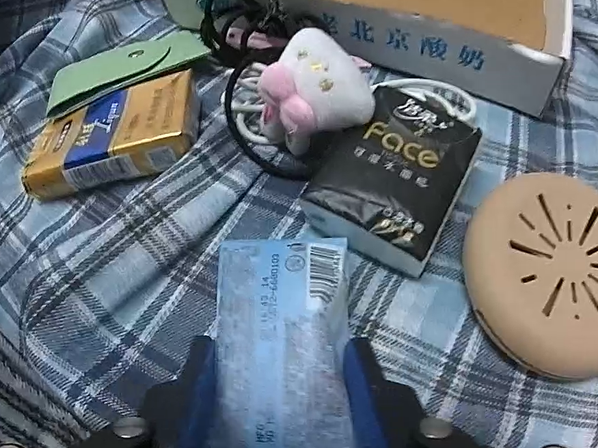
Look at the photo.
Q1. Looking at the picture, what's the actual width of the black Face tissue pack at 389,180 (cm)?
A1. ~4.8 cm

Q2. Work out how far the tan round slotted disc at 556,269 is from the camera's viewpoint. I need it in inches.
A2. ~4.8 in

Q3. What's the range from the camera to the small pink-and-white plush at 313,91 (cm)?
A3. ~14.7 cm

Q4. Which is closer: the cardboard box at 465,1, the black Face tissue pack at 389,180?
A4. the black Face tissue pack

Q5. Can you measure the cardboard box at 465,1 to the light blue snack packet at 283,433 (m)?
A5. ~0.281 m

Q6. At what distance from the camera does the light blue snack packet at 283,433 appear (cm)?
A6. ~10.0 cm

